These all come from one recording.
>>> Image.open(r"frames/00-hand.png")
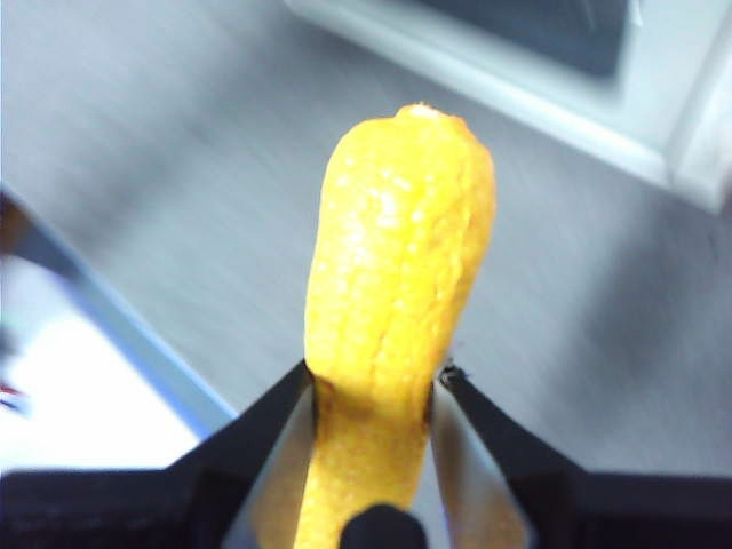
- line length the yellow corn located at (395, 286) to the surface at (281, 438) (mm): 35
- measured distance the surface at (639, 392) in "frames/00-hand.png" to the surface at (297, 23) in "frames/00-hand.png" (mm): 362
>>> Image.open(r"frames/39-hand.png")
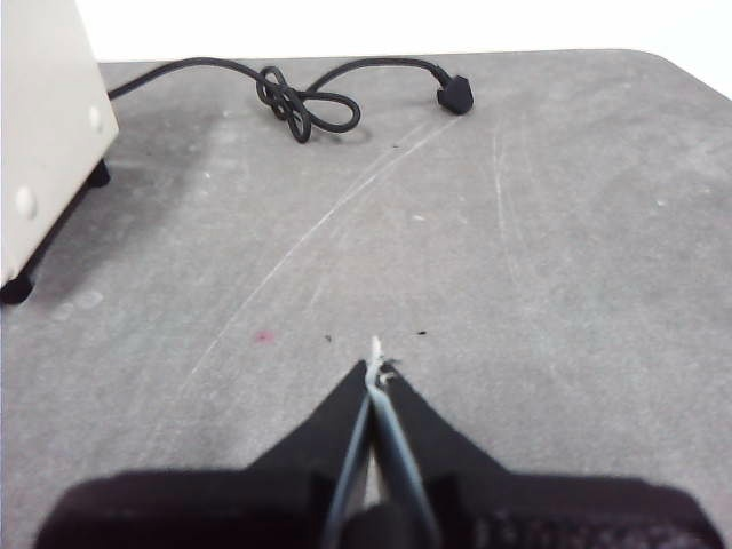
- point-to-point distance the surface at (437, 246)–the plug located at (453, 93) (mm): 243
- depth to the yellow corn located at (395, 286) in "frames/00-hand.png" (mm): 101
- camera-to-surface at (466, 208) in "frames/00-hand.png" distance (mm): 99
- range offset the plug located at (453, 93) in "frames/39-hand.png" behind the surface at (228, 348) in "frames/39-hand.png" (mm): 247
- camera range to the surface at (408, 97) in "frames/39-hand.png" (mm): 572
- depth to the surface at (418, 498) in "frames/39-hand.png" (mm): 77
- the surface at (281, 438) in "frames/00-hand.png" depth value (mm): 92
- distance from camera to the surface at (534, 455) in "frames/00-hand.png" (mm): 86
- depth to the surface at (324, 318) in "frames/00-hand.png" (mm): 110
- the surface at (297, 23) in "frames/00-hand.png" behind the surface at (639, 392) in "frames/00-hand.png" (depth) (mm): 130
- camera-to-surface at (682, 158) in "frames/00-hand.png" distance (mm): 256
